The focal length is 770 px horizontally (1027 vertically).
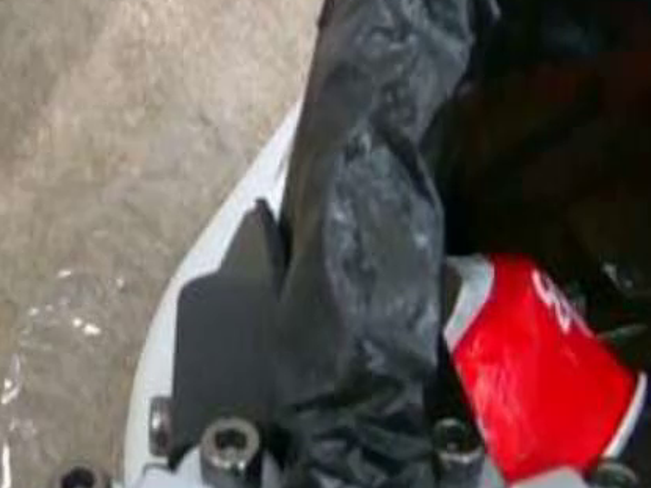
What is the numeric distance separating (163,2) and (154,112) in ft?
0.199

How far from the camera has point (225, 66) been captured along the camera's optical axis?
1.533 feet

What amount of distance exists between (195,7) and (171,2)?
0.049 ft

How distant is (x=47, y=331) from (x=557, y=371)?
0.790ft

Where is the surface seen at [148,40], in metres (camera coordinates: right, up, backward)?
(-0.106, 0.091, -0.451)

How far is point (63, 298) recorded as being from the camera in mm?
380

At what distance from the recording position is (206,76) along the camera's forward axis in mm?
459

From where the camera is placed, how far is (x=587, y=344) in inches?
10.56

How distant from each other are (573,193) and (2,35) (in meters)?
0.315

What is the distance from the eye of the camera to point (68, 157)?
1.333ft

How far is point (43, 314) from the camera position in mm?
374

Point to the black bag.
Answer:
(380, 173)

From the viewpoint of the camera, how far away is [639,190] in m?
0.245

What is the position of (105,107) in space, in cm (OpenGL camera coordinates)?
(-12.4, 5.8, -42.6)

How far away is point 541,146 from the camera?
234mm
